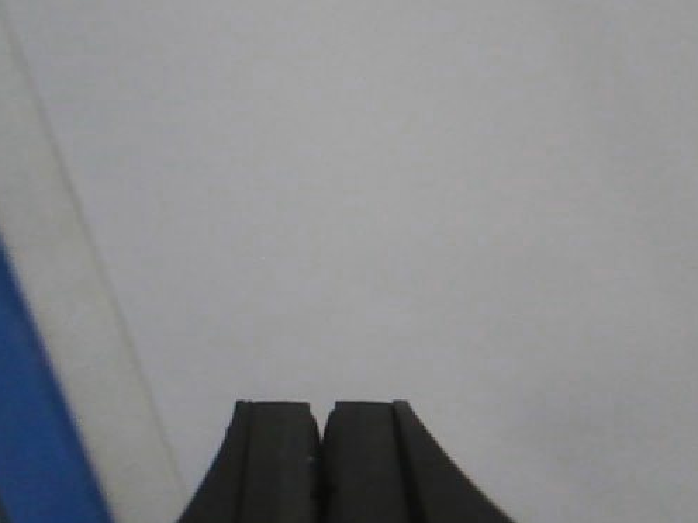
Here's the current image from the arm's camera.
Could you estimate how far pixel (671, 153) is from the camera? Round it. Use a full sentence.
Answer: In camera coordinates, pixel (671, 153) has a depth of 9 inches.
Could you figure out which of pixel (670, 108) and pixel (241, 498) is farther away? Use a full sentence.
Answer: Ranking pixel (670, 108) and pixel (241, 498) by depth, the farther comes out as pixel (670, 108).
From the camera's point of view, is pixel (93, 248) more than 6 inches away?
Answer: Yes.
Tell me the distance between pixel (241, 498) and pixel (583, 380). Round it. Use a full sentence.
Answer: In the real scene, pixel (241, 498) and pixel (583, 380) are separated by 7 inches, point to point.
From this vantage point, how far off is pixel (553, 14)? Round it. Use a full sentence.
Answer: By my estimate, pixel (553, 14) is 9 inches from the camera.
